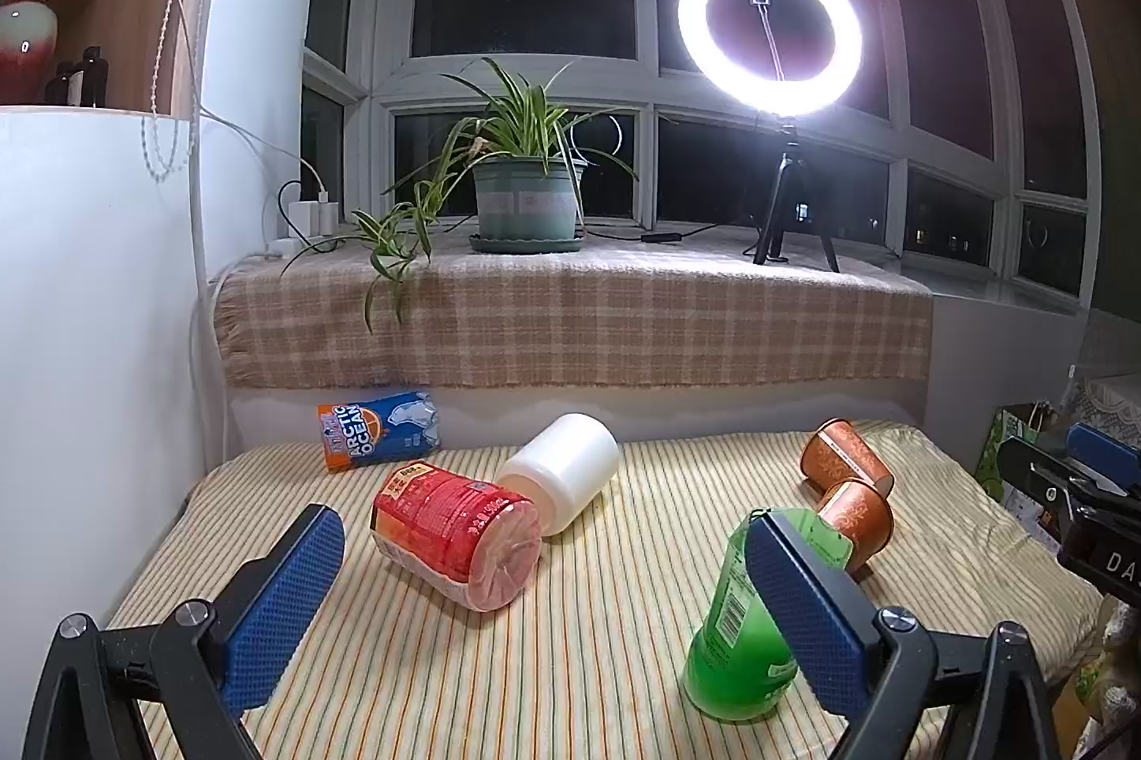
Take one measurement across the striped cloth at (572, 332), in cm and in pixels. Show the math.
Physical span ≈ 14.0 cm
Endpoints: (572, 253), (573, 384)
Span in the image = √((573 - 572)² + (384 - 253)²) = 131 px
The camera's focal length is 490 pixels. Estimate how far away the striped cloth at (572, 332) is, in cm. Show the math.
Distance from the camera = focal length · physical span / span in the image = 490 · 14.0 / 131 = 52.4 cm
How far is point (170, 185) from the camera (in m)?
0.38
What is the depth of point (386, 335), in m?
0.49
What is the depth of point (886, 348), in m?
0.53
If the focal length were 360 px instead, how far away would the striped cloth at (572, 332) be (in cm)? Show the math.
Distance from the camera = focal length · physical span / span in the image = 360 · 14.0 / 131 = 38.5 cm
